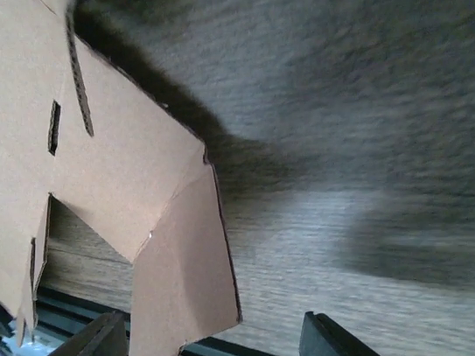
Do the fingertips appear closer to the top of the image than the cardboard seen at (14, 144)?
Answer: No.
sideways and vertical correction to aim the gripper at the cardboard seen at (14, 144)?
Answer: About 9.7 cm left and 3.0 cm up.
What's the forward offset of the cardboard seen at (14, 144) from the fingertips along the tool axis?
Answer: I'd say 9.0 cm.
